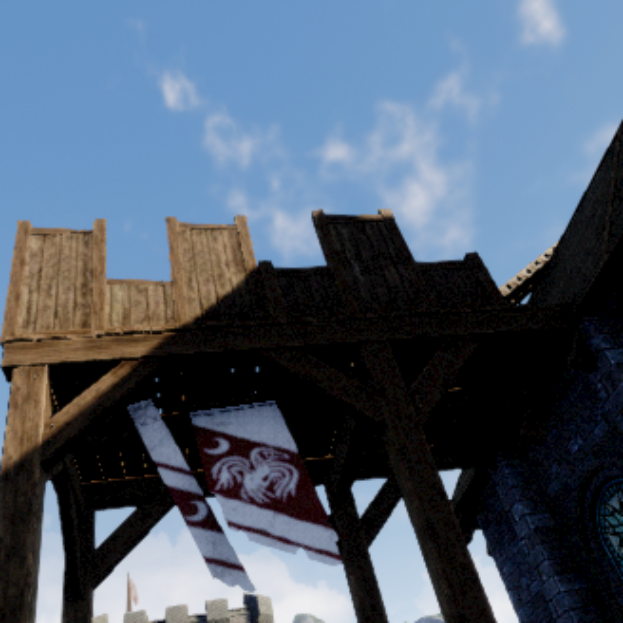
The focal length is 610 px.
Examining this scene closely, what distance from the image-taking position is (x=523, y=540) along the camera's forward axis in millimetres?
8954

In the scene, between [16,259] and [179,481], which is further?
[16,259]

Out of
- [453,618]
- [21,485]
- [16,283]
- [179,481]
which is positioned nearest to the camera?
[453,618]

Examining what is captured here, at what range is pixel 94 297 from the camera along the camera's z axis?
721 centimetres

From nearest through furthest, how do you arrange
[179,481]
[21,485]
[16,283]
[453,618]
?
1. [453,618]
2. [21,485]
3. [179,481]
4. [16,283]

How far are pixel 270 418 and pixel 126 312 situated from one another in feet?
7.00

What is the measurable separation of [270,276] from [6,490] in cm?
395

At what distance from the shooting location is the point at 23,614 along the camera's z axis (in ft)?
14.6

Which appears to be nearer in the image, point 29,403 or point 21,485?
point 21,485

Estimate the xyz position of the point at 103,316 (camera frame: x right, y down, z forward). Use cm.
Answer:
(-242, 10, 700)

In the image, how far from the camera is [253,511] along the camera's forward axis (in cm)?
588

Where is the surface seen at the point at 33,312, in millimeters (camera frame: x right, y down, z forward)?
(-3230, 58, 6970)

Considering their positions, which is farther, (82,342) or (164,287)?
(164,287)

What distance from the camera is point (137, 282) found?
7.53m

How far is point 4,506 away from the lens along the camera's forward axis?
511cm

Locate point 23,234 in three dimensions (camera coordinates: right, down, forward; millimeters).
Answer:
(-3714, -921, 7896)

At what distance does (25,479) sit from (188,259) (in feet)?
11.8

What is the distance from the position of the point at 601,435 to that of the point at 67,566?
7134 millimetres

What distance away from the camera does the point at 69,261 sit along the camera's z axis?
25.2 ft

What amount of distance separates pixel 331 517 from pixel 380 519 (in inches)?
29.2

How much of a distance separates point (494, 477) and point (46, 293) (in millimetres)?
7269

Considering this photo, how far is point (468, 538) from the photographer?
10.4 metres

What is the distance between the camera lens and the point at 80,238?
8045 mm
